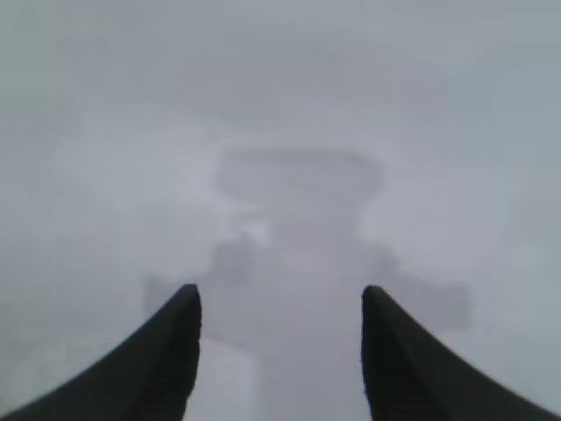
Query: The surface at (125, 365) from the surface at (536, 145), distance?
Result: ~19.1 cm
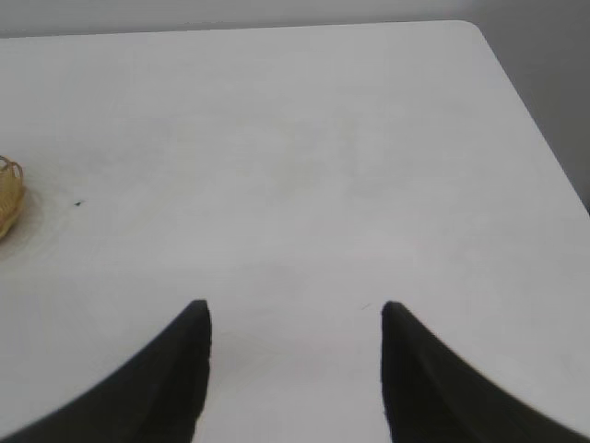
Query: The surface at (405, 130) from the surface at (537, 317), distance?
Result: ~19.2 cm
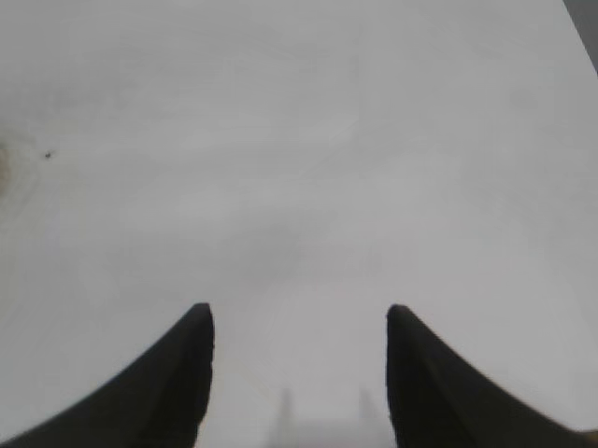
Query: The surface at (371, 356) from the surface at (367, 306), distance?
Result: ~2.8 cm
